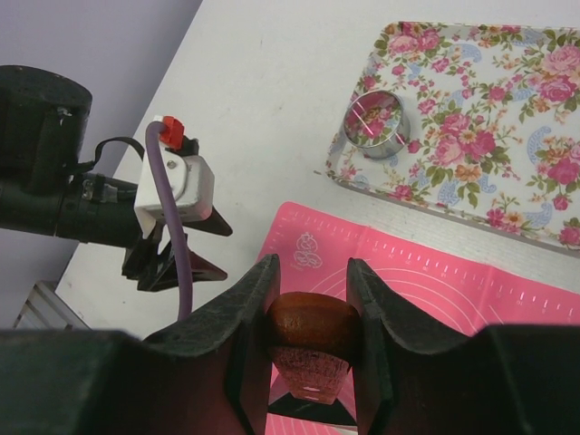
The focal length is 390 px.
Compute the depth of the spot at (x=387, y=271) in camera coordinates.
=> 40.5cm
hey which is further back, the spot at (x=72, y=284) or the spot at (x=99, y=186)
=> the spot at (x=72, y=284)
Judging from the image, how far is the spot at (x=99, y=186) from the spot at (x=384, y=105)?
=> 31.5cm
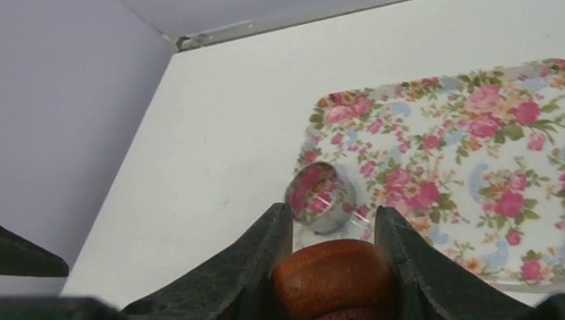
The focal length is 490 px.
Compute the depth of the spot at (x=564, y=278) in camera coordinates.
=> 35.0cm
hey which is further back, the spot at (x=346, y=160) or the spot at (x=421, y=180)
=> the spot at (x=346, y=160)
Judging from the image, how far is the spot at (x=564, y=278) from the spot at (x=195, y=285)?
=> 35.4cm
